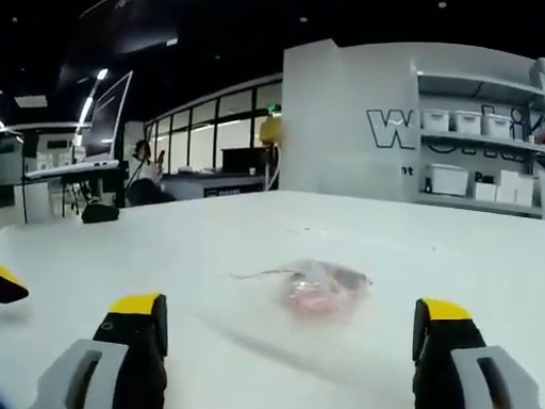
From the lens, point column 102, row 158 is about 46 centimetres away.
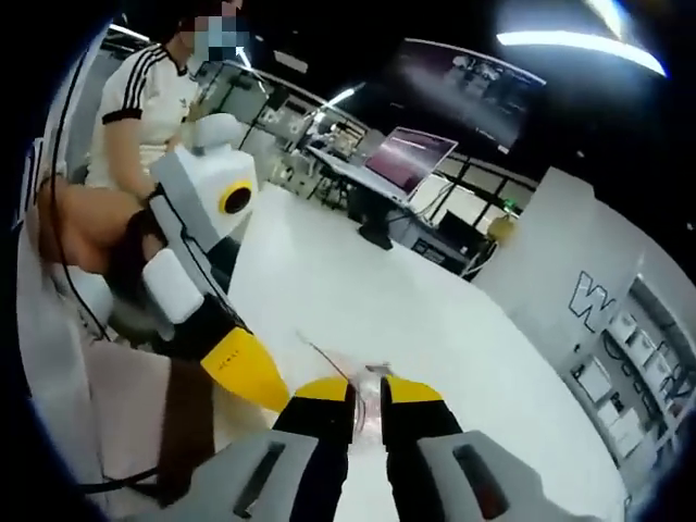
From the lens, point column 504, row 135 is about 46 centimetres away.
